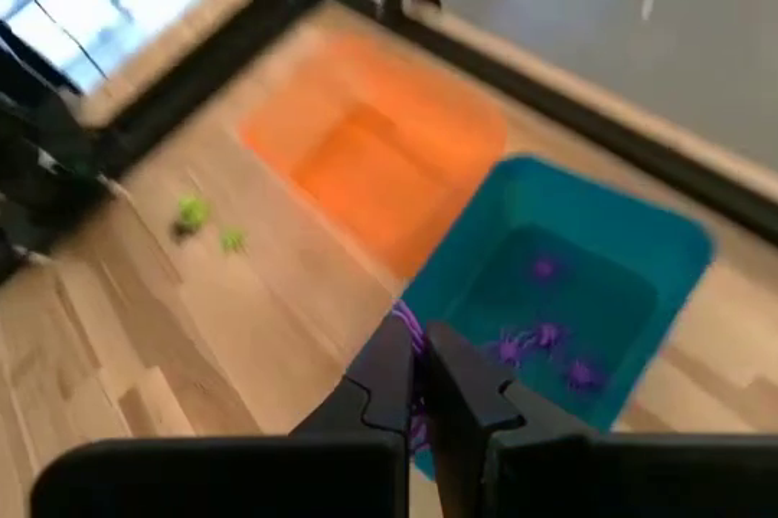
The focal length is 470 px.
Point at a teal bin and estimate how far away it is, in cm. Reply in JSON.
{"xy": [562, 258], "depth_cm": 31.6}
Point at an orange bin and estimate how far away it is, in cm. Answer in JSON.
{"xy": [383, 137], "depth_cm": 41.1}
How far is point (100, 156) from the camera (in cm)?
49.3
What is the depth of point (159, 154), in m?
0.50
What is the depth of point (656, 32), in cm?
41.5
